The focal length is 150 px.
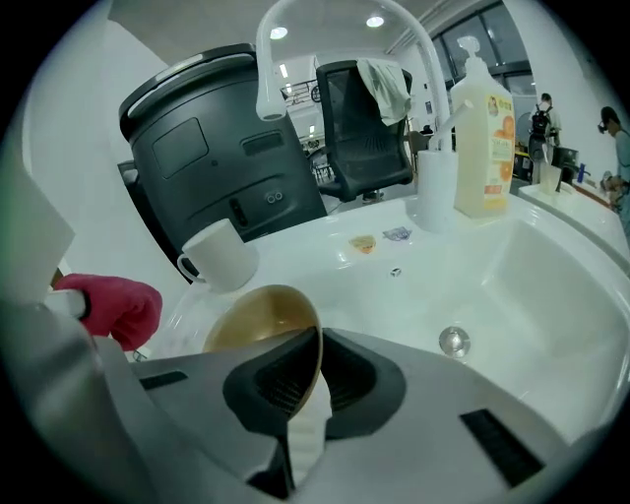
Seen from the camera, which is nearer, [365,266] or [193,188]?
[365,266]

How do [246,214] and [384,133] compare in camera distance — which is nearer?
[246,214]

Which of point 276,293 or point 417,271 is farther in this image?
point 417,271

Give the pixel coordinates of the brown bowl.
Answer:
(258, 316)

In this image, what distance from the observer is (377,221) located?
241 millimetres

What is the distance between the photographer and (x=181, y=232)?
366 millimetres

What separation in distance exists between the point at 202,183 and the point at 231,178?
0.086 meters

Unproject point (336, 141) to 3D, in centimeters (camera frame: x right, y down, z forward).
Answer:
(8.3, -51.4, 58.2)

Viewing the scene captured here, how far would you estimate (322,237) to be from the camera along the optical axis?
0.813 ft

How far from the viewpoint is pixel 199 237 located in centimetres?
18.1

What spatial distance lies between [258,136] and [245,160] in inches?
3.20

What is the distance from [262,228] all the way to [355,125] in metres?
0.620

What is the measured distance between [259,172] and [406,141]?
855mm

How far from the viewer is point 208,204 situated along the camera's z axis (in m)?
0.362

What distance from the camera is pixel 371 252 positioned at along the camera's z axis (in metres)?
0.206

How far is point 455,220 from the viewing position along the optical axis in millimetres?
182

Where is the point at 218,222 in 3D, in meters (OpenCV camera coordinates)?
(-0.160, -0.050, 0.211)

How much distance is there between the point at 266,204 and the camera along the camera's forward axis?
43.1 centimetres
